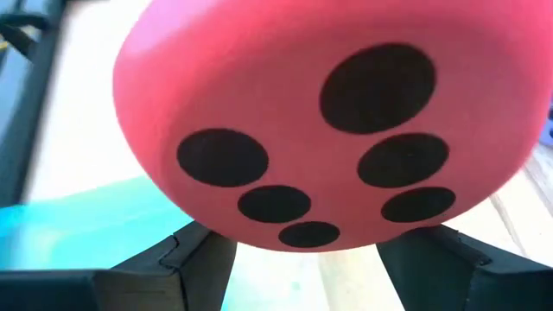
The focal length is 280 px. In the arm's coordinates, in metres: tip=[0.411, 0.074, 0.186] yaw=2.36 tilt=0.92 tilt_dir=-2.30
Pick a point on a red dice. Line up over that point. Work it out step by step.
Red dice: at (333, 121)
Going straight down, the gripper lands at: (303, 282)
Error right in the image ≈ 0.004 m
Error up in the image ≈ -0.010 m (measured in the arm's xy plane; from this camera angle, the point appears above the landing spot)
Image right, in the arm's axes = (cos(yaw), sin(yaw)) = (cos(2.36), sin(2.36)) = (-0.710, 0.704)
Image up, in the arm's axes = (-sin(yaw), cos(yaw)) = (-0.704, -0.710)
Move = error right * image right + error up * image up = 0.004 * (-0.710, 0.704) + (-0.010) * (-0.704, -0.710) = (0.004, 0.010) m
New position = tip + move = (0.411, 0.074) + (0.004, 0.010) = (0.415, 0.084) m
Distance to move = sqrt(0.004^2 + 0.010^2) = 0.011 m
Already lined up (within 0.02 m)? 0.011 < 0.02, so yes
